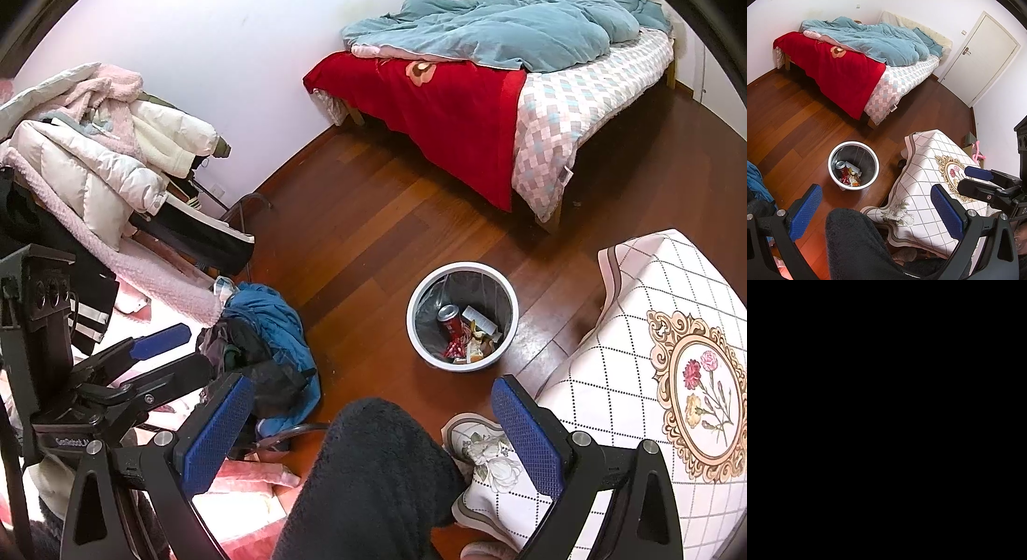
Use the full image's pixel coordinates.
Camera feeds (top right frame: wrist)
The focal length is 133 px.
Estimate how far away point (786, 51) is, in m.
0.86
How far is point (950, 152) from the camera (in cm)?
62.9
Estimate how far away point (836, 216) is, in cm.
33.2
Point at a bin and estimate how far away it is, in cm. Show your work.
Pixel: (872, 158)
Endpoints: (827, 166), (879, 166)
Apparent size = 879 - 827 = 52 px
Physical size ≈ 24.6 cm
Distance from the camera = focal length · physical size / apparent size = 133 · 24.6 / 52 = 62.9 cm
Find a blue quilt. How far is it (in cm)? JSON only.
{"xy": [879, 41], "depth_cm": 72.4}
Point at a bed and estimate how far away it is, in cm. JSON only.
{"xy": [853, 65], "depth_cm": 74.1}
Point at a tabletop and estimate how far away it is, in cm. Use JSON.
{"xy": [922, 172], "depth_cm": 51.3}
